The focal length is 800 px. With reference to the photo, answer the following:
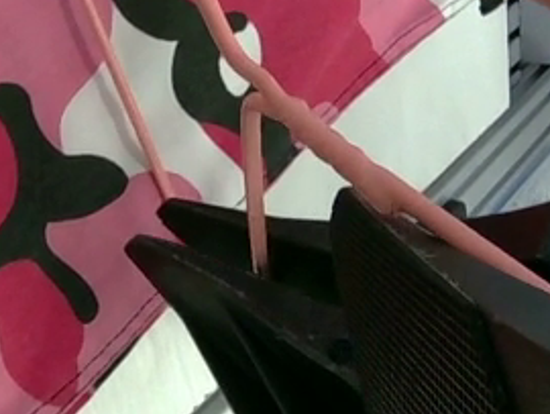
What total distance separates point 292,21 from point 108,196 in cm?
11.1

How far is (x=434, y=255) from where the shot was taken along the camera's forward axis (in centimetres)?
11.6

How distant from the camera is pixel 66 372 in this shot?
275 millimetres

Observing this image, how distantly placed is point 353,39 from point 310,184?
9.8cm

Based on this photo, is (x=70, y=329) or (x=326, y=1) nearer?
(x=70, y=329)

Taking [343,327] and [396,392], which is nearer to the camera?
[396,392]

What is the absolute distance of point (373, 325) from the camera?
134 millimetres

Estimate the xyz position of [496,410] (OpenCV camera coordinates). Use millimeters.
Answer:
(23, 21, 90)

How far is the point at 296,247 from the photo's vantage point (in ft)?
0.763

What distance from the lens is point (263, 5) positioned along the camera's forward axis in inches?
12.49

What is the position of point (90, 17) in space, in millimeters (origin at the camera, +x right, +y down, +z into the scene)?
(-62, -63, 259)

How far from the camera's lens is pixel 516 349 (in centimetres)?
8.6

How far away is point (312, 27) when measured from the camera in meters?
0.341

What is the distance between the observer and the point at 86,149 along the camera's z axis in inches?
10.58

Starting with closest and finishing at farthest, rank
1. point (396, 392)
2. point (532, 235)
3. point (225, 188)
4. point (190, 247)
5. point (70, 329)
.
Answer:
point (396, 392)
point (532, 235)
point (190, 247)
point (70, 329)
point (225, 188)

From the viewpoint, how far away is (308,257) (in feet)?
0.757

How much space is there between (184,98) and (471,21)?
1.069 feet

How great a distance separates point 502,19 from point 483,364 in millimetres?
555

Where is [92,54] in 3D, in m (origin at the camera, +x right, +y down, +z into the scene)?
(-0.062, -0.052, 0.264)

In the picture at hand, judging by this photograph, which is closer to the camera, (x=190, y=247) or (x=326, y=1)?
(x=190, y=247)

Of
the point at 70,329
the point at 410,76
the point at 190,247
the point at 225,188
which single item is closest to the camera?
the point at 190,247

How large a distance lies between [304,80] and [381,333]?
0.230 metres
